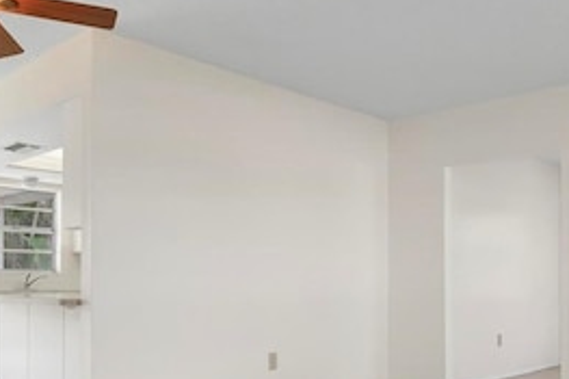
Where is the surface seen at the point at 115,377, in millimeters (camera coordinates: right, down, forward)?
(-1047, 1162, 3543)

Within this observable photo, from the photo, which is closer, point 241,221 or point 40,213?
point 241,221

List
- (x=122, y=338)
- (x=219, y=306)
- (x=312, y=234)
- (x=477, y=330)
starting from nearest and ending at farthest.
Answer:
(x=122, y=338)
(x=219, y=306)
(x=312, y=234)
(x=477, y=330)

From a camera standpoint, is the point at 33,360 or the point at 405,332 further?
the point at 405,332

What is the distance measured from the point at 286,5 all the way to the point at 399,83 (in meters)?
1.72

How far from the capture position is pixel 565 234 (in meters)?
4.99

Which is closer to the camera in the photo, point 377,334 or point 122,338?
point 122,338

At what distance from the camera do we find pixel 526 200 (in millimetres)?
7626

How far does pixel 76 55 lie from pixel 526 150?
3579 mm

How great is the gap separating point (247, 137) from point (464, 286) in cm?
306

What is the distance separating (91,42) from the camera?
3.76 meters

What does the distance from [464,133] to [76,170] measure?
3.45 meters

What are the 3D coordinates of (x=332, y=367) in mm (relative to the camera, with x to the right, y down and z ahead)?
(396, 1546, 5185)

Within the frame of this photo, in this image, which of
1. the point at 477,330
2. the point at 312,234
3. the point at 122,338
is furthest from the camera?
the point at 477,330

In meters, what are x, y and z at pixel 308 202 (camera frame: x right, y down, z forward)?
(0.17, 0.13, 5.19)

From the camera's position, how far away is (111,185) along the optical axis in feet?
12.2

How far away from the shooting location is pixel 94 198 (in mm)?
3620

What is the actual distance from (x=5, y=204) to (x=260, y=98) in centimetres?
367

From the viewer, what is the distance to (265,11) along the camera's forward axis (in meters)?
3.63

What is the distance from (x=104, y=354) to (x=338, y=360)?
2.40 metres

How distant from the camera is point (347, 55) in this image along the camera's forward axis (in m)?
4.37

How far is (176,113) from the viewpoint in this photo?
4178 mm

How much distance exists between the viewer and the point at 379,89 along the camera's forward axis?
204 inches
